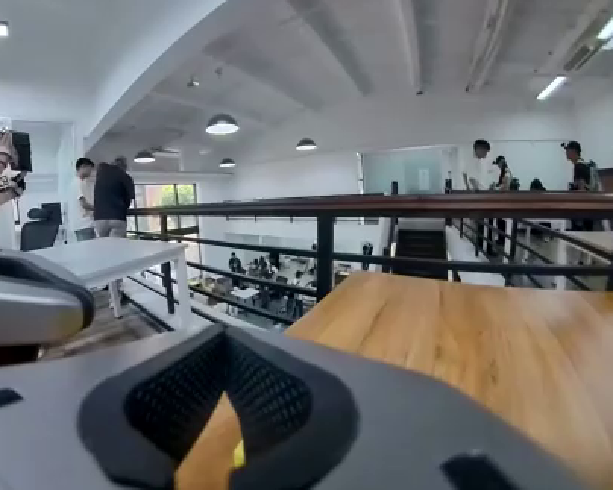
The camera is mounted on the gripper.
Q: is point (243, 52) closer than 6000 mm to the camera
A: Yes
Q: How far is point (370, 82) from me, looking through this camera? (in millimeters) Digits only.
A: 4578
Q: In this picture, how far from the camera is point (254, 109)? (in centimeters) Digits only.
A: 493.5
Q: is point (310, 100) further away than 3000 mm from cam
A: Yes
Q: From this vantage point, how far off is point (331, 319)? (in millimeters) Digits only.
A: 496
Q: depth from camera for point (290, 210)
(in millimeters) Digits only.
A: 989
